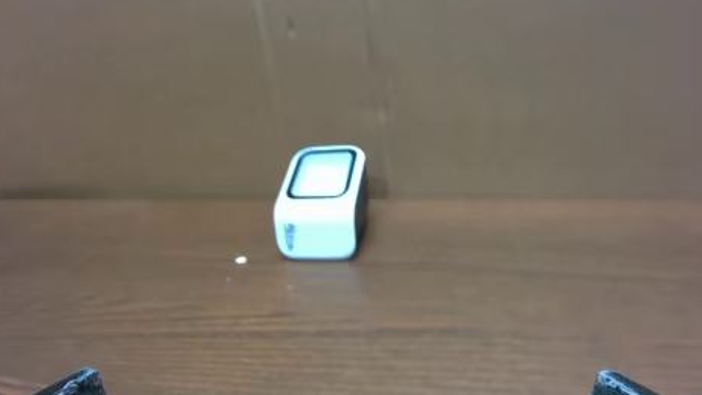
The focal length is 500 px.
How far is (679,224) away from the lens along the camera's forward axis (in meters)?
0.512

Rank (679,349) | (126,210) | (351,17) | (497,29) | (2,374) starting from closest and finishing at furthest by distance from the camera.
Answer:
(679,349), (2,374), (497,29), (351,17), (126,210)

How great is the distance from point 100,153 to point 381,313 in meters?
0.583

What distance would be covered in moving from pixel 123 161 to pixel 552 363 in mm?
687

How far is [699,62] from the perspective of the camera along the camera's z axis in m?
0.513

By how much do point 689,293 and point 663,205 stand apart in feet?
0.567

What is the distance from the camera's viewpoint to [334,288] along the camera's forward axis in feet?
1.589

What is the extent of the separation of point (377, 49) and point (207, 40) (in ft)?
0.757

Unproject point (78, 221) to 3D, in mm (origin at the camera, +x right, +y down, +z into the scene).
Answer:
(-409, 36, 736)

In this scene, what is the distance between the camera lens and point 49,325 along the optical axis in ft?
1.597

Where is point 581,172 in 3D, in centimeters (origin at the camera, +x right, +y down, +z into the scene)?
(27.3, -2.9, 58.9)

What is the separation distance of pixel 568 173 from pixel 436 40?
222mm

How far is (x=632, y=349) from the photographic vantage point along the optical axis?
0.360 metres

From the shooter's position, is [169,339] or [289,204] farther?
[289,204]

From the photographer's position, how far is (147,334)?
0.452 meters

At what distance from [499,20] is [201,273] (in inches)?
16.95

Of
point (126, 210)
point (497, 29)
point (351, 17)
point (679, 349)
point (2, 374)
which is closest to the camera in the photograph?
point (679, 349)

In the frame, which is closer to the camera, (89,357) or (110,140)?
(89,357)

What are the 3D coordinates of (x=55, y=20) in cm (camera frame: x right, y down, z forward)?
(-42.6, -25.5, 71.4)

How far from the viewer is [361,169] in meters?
0.557

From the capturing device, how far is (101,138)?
77.9 centimetres

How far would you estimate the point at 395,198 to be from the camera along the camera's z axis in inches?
26.23

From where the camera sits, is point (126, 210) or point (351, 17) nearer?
point (351, 17)
